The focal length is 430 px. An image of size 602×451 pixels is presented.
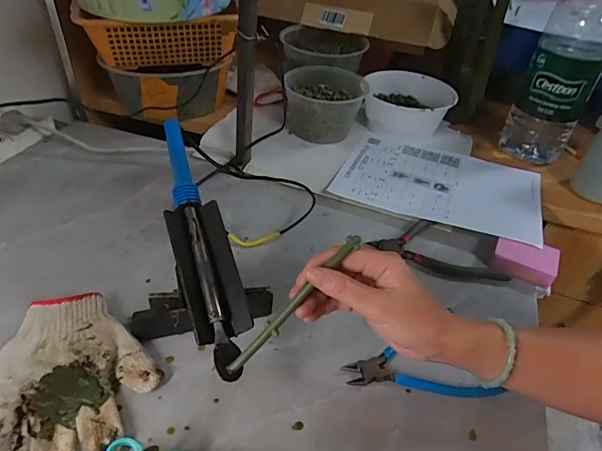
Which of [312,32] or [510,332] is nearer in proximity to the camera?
[510,332]

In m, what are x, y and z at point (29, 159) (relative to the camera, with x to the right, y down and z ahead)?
(-0.457, -0.112, 0.718)

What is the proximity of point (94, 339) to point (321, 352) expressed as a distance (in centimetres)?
23.2

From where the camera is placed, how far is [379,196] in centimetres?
64.6

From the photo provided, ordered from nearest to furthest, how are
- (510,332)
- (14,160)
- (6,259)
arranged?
(510,332) → (6,259) → (14,160)

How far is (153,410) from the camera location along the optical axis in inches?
15.50

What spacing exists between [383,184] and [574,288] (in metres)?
0.38

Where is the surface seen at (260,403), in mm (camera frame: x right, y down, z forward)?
(-38, 167, 404)

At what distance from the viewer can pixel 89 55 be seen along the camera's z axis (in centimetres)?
78.8

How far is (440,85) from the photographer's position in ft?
2.72

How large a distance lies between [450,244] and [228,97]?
0.54 metres

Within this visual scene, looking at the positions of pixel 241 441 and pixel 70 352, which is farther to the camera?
pixel 70 352

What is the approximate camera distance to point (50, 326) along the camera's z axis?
431mm

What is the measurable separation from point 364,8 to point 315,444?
0.85 m

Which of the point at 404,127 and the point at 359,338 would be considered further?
the point at 404,127

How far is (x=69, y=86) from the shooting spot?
0.85m

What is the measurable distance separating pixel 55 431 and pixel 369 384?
28.2 cm

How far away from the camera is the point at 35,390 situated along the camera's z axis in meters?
0.39

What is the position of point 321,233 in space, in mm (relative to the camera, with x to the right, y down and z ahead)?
(28, 11, 599)

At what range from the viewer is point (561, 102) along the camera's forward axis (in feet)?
2.20

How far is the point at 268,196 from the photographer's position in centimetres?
65.5

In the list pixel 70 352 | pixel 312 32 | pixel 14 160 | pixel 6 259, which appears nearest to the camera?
pixel 70 352

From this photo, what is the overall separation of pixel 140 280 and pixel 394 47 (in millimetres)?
701
